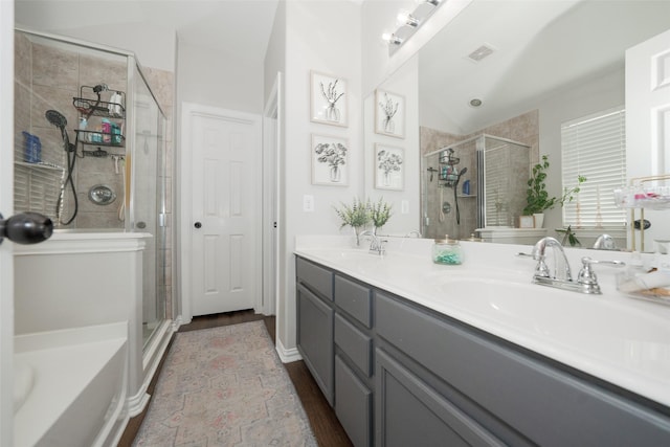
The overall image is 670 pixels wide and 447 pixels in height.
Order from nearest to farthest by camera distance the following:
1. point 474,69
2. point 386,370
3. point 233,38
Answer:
point 386,370
point 474,69
point 233,38

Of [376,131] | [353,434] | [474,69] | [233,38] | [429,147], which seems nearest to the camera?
[353,434]

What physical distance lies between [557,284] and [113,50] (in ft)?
8.37

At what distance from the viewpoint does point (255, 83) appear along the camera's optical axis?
2.92m

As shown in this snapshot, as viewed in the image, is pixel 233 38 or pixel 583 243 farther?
pixel 233 38

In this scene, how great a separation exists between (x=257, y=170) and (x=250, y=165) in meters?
0.08

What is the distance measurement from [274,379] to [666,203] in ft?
6.21

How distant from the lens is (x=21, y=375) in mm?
1013

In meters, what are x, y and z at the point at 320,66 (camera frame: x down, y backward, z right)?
(-1.20, -2.00, -0.11)

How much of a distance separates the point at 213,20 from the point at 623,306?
323 cm

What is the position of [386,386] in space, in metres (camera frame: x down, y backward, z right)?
(0.52, -0.83, 0.17)

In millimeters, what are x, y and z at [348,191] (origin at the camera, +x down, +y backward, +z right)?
(-257, -2066, 103)

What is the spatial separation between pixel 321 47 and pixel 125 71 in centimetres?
134

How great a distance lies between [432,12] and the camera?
142cm

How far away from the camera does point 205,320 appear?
2670 mm

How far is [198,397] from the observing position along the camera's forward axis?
1496 mm

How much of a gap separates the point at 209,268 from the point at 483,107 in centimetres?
273

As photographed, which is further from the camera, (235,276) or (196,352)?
(235,276)

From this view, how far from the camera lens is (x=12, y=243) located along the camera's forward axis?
0.49 metres

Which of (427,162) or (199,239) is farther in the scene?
(199,239)

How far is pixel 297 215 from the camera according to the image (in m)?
1.89

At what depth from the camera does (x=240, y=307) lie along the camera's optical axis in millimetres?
2906

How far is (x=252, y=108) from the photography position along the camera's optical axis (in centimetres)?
289
